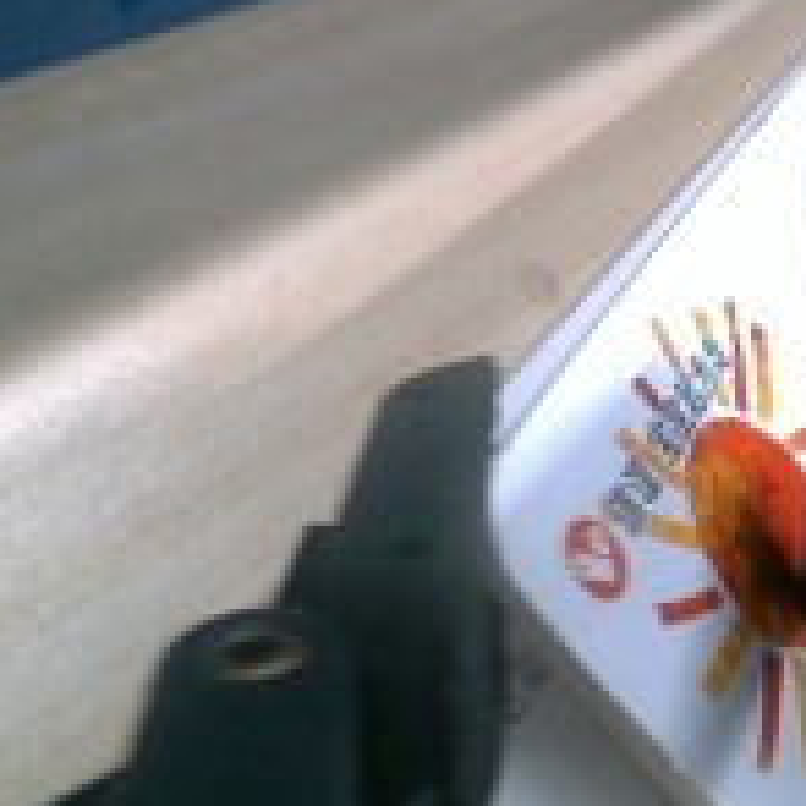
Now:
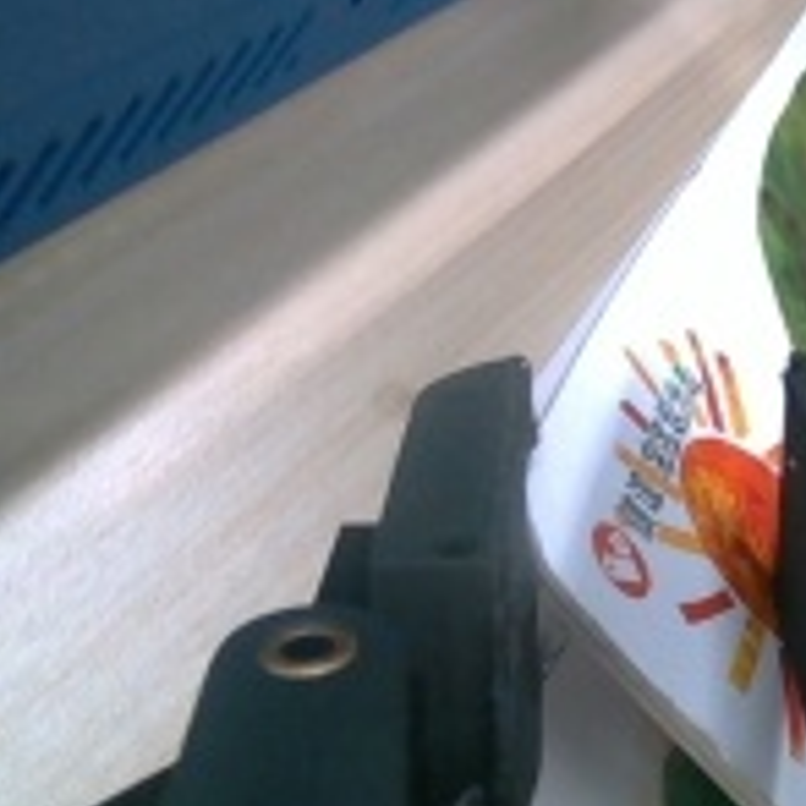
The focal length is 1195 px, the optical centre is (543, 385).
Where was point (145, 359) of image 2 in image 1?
[294, 178]
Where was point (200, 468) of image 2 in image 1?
[343, 310]
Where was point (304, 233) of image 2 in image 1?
[458, 87]
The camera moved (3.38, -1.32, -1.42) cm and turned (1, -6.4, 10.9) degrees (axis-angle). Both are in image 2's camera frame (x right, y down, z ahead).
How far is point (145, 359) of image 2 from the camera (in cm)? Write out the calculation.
Same point in image 1: (294, 178)
Lens distortion: small
Without the rotation = (294, 178) rotated by (-1, 6.4, -10.9) degrees = (399, 240)
Parallax in x = 399 - 145 = 254 px
Pixels from centre = 399 - 543 = -144 px
Depth = (focal length × move right - pixels from centre × move ahead) / parallax = (1195 × 3.38 - (-144) × (-1.42)) / 254 = (4039.1 - 204.48) / 254 = 3834.62 / 254 = 15.1 cm
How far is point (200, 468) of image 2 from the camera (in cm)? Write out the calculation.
Same point in image 1: (343, 310)
Lens distortion: small
Without the rotation = (343, 310) rotated by (-1, 6.4, -10.9) degrees = (469, 358)
Parallax in x = 469 - 200 = 269 px
Pixels from centre = 469 - 543 = -74 px
Depth = (focal length × move right - pixels from centre × move ahead) / parallax = (1195 × 3.38 - (-74) × (-1.42)) / 269 = (4039.1 - 105.08) / 269 = 3934.02 / 269 = 14.6 cm
